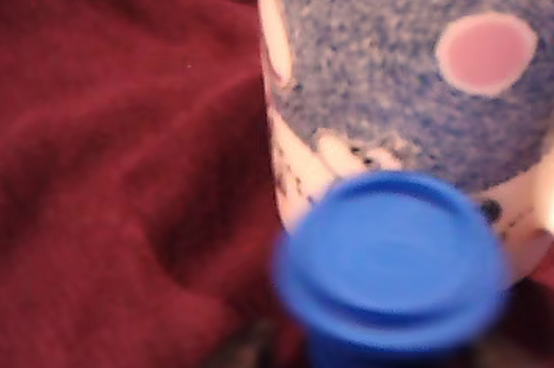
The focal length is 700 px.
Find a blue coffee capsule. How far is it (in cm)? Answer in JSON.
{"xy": [390, 272], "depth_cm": 10.7}
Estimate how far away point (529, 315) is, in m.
0.154
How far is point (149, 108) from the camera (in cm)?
19.6
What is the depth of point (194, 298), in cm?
14.4
